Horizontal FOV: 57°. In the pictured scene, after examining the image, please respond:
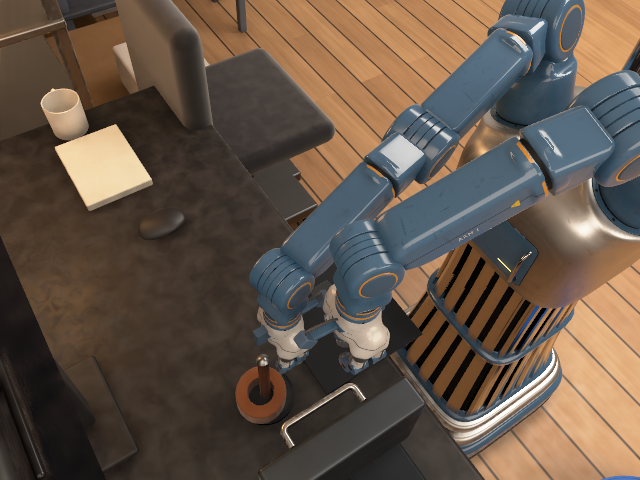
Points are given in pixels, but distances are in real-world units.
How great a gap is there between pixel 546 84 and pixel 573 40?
84 millimetres

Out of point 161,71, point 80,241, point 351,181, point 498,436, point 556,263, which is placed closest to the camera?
point 351,181

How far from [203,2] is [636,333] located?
101.01 inches

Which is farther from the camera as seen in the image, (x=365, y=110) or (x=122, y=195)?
(x=365, y=110)

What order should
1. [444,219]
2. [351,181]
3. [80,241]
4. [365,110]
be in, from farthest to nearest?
[365,110] → [80,241] → [351,181] → [444,219]

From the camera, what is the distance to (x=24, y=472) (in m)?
0.477

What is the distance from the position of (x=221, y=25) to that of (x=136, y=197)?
1890 millimetres

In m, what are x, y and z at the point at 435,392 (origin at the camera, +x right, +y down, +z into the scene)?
(0.328, 0.433, 1.668)

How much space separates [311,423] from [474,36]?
2.529 metres

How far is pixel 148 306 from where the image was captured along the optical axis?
122.9 centimetres

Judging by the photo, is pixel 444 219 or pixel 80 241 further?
pixel 80 241

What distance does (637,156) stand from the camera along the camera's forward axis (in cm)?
59.8

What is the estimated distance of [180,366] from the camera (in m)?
1.156

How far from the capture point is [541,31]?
950mm

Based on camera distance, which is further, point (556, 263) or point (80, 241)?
point (80, 241)

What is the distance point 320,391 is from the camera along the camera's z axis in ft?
3.739

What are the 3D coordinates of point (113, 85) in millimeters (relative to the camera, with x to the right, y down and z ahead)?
(-753, -563, 2144)

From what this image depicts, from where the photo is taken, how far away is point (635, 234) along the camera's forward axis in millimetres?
985

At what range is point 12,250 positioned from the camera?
1.292 m

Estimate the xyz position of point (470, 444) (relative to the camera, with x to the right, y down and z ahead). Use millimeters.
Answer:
(434, 589, 1694)

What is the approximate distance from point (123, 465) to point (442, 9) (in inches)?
113.07

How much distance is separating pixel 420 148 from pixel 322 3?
2.547 meters

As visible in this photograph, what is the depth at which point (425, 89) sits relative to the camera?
2788 millimetres
